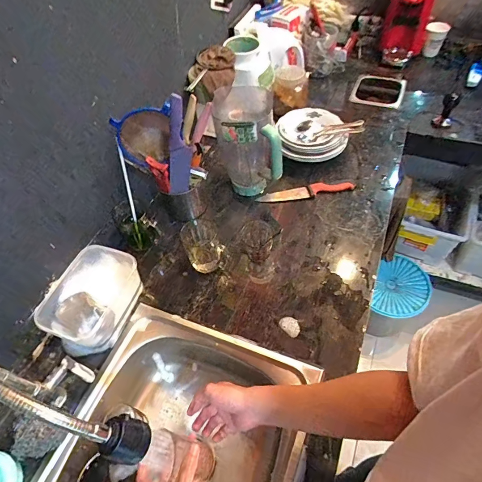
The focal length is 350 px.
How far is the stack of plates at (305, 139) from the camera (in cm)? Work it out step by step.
Edges: (279, 135), (349, 135)
Actual size parallel to the image plane ~ 19.6 cm
Size in the image = 349 - 279 = 70 px
Depth = focal length * actual size / size in the image = 350 * 19.6 / 70 = 98.0 cm
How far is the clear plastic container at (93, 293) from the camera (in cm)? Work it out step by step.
Edges: (134, 257), (64, 350)
Actual size parallel to the image plane ~ 24.3 cm
Size in the image = sqrt((134 - 64)**2 + (350 - 257)**2) = 116 px
Depth = focal length * actual size / size in the image = 350 * 24.3 / 116 = 73.3 cm
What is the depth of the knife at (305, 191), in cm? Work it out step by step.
Edges: (257, 201), (352, 183)
Actual size parallel to the image plane ~ 25.5 cm
Size in the image = sqrt((352 - 257)**2 + (201 - 183)**2) = 97 px
Depth = focal length * actual size / size in the image = 350 * 25.5 / 97 = 92.0 cm
